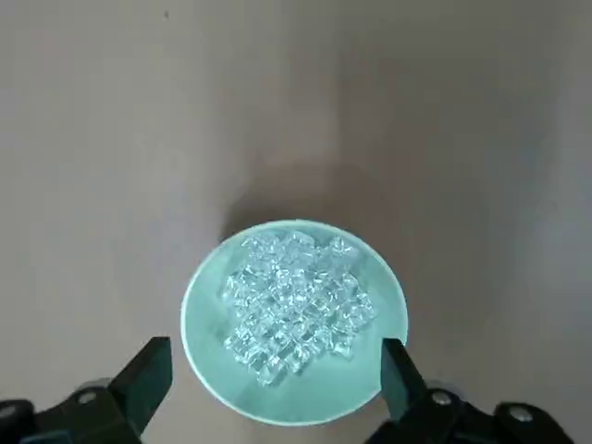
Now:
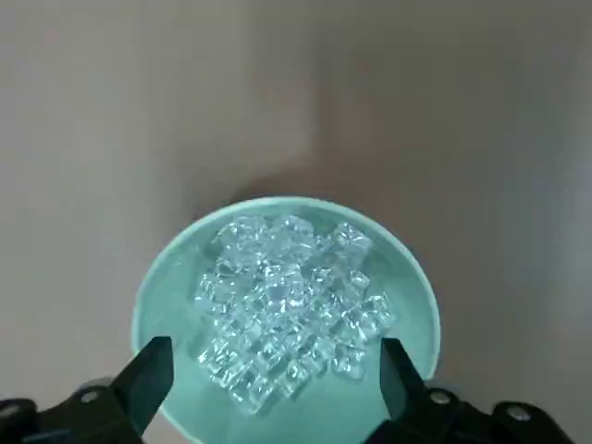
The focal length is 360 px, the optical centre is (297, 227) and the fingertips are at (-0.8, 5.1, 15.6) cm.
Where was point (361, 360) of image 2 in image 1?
[351, 343]
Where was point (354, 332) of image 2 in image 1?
[346, 322]
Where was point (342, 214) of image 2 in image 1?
[334, 232]
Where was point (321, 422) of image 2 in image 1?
[321, 391]
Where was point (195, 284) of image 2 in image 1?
[223, 284]
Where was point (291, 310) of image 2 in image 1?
[297, 304]
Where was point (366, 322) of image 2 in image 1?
[355, 314]
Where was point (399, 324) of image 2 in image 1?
[380, 315]
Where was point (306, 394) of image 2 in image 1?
[309, 370]
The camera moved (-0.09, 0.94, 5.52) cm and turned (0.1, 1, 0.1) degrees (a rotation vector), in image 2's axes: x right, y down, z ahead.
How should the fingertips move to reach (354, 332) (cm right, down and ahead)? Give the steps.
Same point in image 1: (346, 322)
Lens distortion: small
Without the rotation = (346, 322) rotated by (-0.1, -1, -0.1) degrees = (340, 322)
Disparity in x = 340 - 354 = -14 px
Pixels from centre = 340 - 297 = 43 px
Depth = (focal length · move right - pixels from centre · move ahead) / disparity = (360 · (-0.09) - 43 · 5.52) / (-14) = (-32.4 - 237.36) / (-14) = -269.76 / (-14) = 19.3 cm
Right of the camera = (x - centre x) · depth / focal length = (354 - 297) · 19.3 / 360 = 3.1 cm
Down from the camera = (y - centre y) · depth / focal length = (332 - 227) · 19.3 / 360 = 5.6 cm
Offset = (right, down, depth) - fingertips = (3.1, 5.6, 19.3) - (-0.8, 5.1, 15.6) = (3.9, 0.5, 3.7) cm
Is that point where the fingertips would close? no
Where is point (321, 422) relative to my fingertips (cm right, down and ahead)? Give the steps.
Same point in image 1: (321, 391)
Lens distortion: small
Without the rotation = (321, 391) rotated by (-0.1, -1, -0.1) degrees = (315, 392)
Disparity in y = 392 - 422 = -30 px
Pixels from centre = 392 - 227 = 165 px
Depth = (focal length · move down - pixels from centre · move ahead) / disparity = (360 · 0.94 - 165 · 5.52) / (-30) = (338.4 - 910.8) / (-30) = -572.4 / (-30) = 19.1 cm
Right of the camera ≈ 1.3 cm
Down from the camera ≈ 10.5 cm
Offset = (right, down, depth) - fingertips = (1.3, 10.5, 19.1) - (-0.8, 5.1, 15.6) = (2.1, 5.4, 3.5) cm
Is that point where the fingertips would close? no
